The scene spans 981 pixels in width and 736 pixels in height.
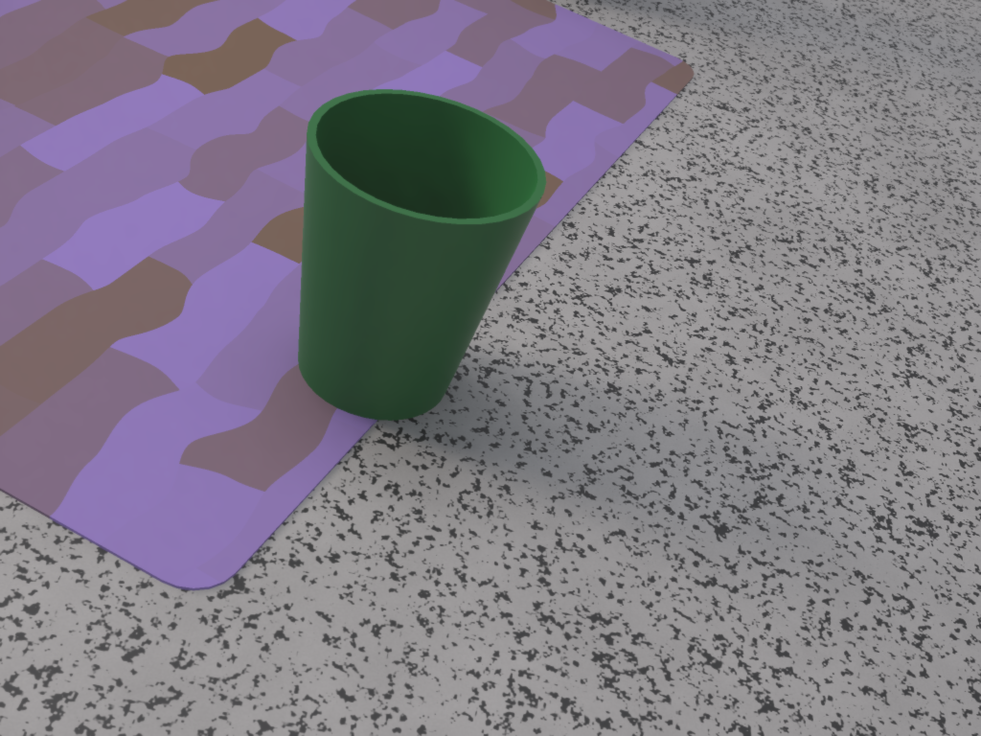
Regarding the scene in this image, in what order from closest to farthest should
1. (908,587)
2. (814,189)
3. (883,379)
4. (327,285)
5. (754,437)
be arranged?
(327,285)
(908,587)
(754,437)
(883,379)
(814,189)

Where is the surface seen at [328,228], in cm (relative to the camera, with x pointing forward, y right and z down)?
(44.6, -5.3, -4.5)

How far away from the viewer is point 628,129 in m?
0.72

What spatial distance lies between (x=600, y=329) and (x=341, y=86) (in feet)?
0.65

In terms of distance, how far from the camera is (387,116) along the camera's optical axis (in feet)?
1.60

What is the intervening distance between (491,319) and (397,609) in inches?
6.46

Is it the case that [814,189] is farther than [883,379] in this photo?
Yes

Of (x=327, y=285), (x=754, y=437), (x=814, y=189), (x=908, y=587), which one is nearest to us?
(x=327, y=285)

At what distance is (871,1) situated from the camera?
95.7cm

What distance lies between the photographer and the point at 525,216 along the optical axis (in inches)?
17.60

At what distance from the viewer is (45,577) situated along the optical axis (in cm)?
40.7

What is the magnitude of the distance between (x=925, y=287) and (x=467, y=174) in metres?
0.28

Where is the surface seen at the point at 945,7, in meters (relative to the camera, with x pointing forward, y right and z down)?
(0.985, 0.327, -0.259)

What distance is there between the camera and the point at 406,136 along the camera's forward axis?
49.4 cm

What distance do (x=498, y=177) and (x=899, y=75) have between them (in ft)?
1.54

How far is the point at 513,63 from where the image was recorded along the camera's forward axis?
742mm

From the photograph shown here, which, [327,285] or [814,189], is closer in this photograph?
[327,285]

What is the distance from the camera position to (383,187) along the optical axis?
50.3 cm

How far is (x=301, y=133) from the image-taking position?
0.63m

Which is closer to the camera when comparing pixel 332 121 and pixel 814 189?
pixel 332 121

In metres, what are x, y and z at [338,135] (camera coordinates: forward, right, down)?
(0.477, -0.053, -0.081)

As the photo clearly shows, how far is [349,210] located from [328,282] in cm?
3.5

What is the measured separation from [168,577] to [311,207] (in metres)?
0.13
